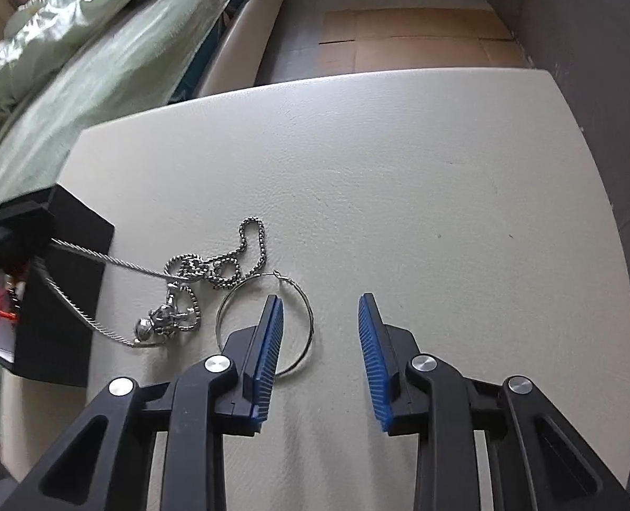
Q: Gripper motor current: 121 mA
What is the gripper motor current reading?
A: The gripper motor current is 121 mA.
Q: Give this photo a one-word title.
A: Jewelry
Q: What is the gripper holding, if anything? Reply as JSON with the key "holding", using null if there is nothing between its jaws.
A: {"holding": null}
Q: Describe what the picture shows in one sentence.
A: An open black gripper with blue ridged pads reaches over a pale surface where silver chains and a thin metal hoop lie next to a black box.
Q: Please report the distance between the lens and the pendant at pixel (155, 324). I need it in metres.
A: 0.146 meters
